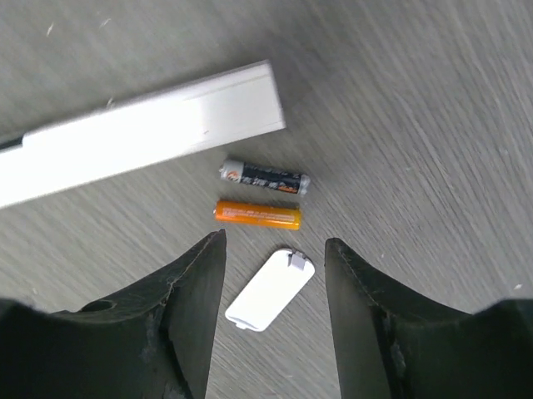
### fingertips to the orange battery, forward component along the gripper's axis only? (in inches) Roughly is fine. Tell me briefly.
Around 1 in to go.

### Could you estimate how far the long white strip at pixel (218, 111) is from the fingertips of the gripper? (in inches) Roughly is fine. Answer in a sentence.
Distance is 2 in.

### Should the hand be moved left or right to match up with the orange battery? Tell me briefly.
From what I can see, left.

